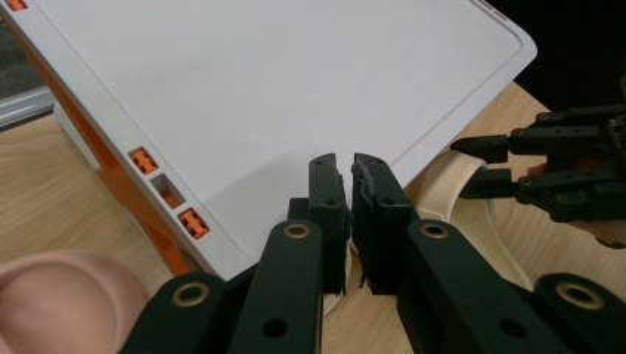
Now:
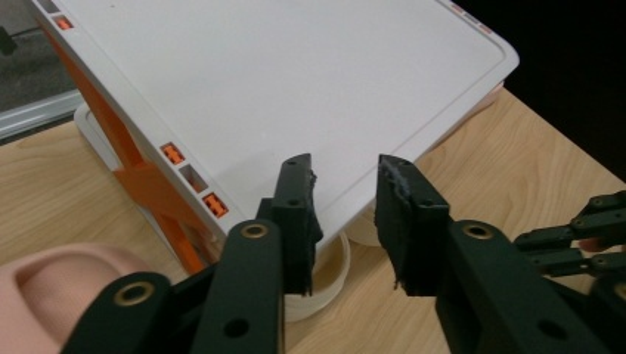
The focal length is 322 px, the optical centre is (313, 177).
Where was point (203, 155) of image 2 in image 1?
[180, 162]
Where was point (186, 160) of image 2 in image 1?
[159, 168]
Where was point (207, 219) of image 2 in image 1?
[184, 239]
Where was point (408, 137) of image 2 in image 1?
[416, 140]
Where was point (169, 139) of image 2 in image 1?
[139, 143]
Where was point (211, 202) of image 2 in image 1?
[189, 220]
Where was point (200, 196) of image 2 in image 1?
[175, 213]
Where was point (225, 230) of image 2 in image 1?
[203, 252]
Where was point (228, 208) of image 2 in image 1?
[208, 227]
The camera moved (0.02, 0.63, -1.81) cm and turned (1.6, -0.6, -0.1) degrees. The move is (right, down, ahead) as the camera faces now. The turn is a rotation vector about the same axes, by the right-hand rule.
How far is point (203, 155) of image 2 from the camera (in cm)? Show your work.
In image 1: (180, 162)
Lens distortion: small
Corrected for the turn = (180, 162) rotated by (-1.6, 0.6, 0.1) degrees = (184, 171)
Disparity in x = 184 − 203 = -19 px
Pixels from centre = 184 − 313 = -129 px
Depth = (focal length × move right − pixels from centre × move ahead) ÷ disparity = (322 × 0.02 − (-129) × (-1.81)) ÷ (-19) = (6.44 − 233.49) ÷ (-19) = -227.05 ÷ (-19) = 12.0 cm
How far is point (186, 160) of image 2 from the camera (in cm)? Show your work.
In image 1: (159, 168)
Lens distortion: small
Corrected for the turn = (159, 168) rotated by (-1.6, 0.6, 0.1) degrees = (163, 177)
Disparity in x = 163 − 186 = -23 px
Pixels from centre = 163 − 313 = -150 px
Depth = (focal length × move right − pixels from centre × move ahead) ÷ disparity = (322 × 0.02 − (-150) × (-1.81)) ÷ (-23) = (6.44 − 271.5) ÷ (-23) = -265.06 ÷ (-23) = 11.5 cm
